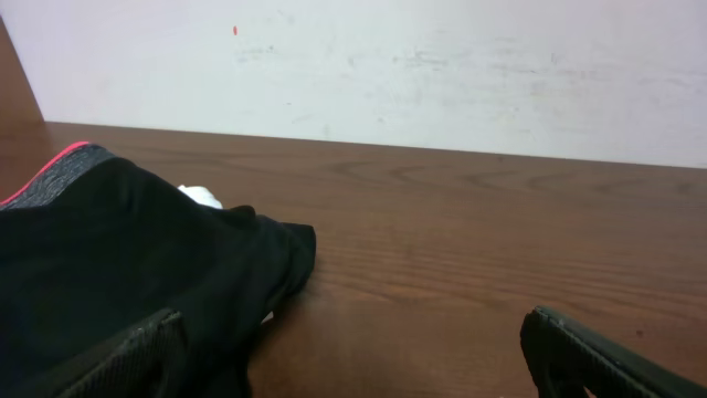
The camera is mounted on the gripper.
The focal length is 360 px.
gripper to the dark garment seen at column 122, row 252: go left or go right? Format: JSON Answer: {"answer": "left"}
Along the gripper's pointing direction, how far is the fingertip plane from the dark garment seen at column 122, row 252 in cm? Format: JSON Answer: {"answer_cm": 10.9}
